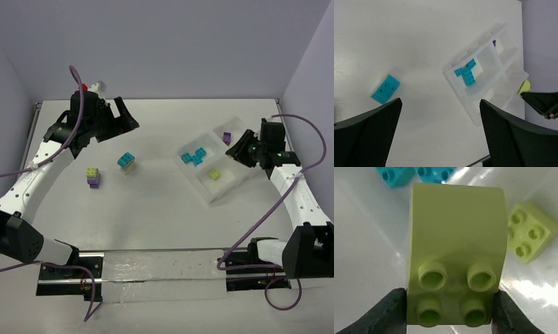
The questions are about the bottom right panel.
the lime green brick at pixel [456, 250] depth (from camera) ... 12 cm.
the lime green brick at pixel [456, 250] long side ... 5 cm.
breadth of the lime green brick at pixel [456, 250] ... 3 cm.
